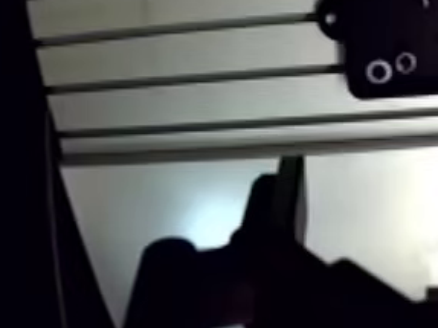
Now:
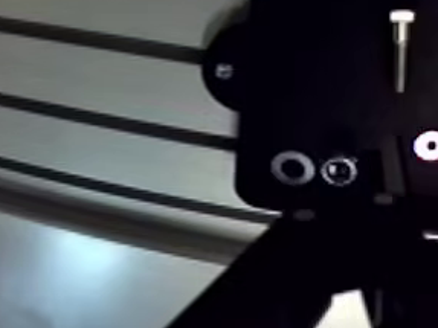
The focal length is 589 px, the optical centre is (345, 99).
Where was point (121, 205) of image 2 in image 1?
[273, 134]
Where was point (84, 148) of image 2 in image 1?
[246, 97]
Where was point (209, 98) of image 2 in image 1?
[325, 38]
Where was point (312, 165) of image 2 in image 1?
[389, 65]
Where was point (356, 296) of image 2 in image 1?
[435, 160]
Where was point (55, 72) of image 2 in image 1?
[224, 49]
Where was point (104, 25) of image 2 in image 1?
[253, 11]
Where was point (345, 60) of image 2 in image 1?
out of view
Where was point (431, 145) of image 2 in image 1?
out of view
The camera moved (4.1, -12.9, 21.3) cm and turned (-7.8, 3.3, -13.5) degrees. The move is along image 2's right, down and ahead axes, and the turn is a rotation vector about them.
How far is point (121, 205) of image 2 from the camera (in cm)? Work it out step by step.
In image 1: (273, 134)
Lens distortion: too large to triangulate
Estimated depth: about 34.1 cm
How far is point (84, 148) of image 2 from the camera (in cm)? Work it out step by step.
In image 1: (246, 97)
Lens distortion: too large to triangulate
Estimated depth: about 31.9 cm
